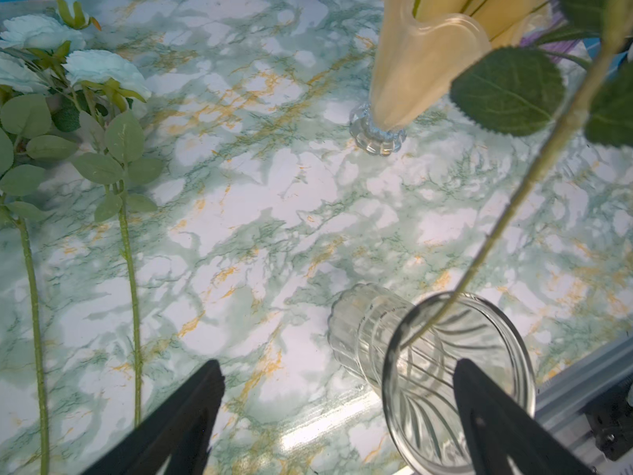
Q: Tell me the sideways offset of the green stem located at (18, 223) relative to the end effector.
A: 35.1 centimetres to the left
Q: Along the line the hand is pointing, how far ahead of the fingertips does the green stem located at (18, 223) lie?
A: approximately 20.1 centimetres
